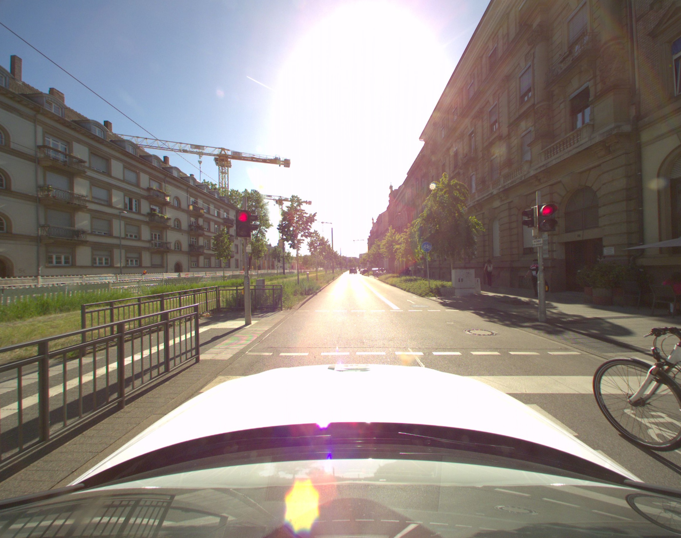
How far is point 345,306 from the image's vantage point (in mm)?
10361

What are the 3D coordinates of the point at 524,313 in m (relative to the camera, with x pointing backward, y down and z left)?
(-8.19, 1.47, -5.74)

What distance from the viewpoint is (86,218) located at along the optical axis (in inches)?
959

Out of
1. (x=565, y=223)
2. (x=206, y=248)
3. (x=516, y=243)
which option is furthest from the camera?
(x=206, y=248)

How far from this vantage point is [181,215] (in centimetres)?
3812

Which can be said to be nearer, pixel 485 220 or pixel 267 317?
pixel 267 317

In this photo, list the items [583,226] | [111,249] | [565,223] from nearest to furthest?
1. [583,226]
2. [565,223]
3. [111,249]

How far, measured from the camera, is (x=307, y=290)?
14596mm

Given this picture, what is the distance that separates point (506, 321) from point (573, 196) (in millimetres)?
9302

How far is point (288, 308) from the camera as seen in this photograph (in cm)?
991

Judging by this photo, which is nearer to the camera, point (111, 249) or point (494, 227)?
point (494, 227)

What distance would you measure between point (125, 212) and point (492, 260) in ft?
121

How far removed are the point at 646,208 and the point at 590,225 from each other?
2443mm

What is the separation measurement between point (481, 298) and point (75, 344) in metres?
13.8

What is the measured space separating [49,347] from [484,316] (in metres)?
11.2

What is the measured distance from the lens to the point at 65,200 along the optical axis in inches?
883

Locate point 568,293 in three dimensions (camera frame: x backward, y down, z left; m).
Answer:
(-12.13, 1.22, -10.62)

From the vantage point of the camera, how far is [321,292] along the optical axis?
1702 cm

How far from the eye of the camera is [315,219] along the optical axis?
1710 centimetres

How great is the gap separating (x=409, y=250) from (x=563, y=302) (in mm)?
16930

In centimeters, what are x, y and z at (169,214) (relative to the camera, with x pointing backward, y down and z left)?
(-3567, -729, 2455)

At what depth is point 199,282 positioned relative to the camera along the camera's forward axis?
23.7 m

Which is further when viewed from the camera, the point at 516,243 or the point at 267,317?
the point at 516,243
